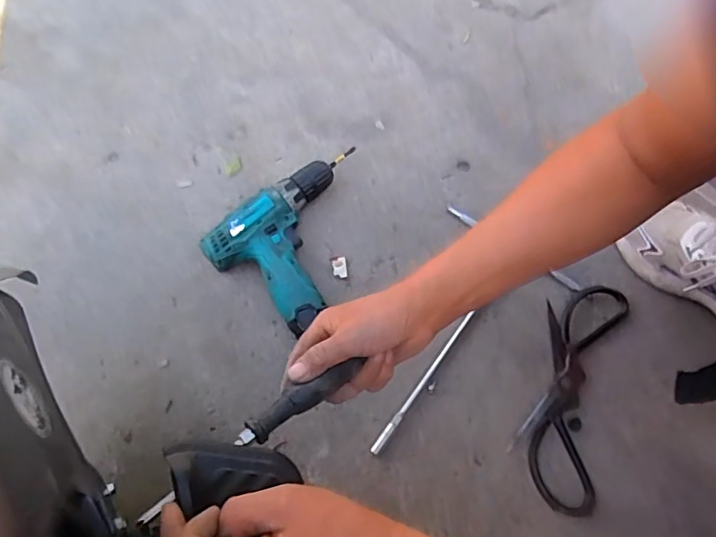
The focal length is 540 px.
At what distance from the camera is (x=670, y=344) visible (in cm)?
62.0

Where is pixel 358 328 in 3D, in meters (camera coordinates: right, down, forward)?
(0.000, 0.048, 0.432)

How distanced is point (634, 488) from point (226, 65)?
716 mm

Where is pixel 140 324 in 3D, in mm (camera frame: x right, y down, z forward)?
(-255, 65, 628)

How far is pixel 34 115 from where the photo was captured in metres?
0.714

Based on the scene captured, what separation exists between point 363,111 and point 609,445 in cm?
49.4

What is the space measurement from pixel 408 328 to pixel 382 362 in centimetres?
4.0

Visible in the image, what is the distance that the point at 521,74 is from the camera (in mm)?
754

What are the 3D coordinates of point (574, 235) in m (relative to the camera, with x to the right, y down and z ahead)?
(0.174, -0.027, 0.441)

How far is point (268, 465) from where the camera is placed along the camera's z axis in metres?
0.375

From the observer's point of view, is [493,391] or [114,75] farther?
[114,75]

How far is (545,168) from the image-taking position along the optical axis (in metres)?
0.449

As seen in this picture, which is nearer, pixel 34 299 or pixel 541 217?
pixel 541 217

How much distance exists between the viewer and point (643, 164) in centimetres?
41.7

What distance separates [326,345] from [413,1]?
57.6cm

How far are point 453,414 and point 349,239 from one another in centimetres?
23.8

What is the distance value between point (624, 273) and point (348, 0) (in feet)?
1.715

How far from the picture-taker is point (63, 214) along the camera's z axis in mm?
671

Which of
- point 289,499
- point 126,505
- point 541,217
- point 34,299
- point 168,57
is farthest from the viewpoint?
point 168,57

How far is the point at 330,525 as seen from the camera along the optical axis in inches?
11.36

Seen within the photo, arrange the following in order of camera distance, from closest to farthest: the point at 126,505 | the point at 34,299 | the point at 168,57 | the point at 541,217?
the point at 541,217 < the point at 126,505 < the point at 34,299 < the point at 168,57

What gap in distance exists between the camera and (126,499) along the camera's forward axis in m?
0.564

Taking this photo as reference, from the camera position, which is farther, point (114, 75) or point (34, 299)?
point (114, 75)
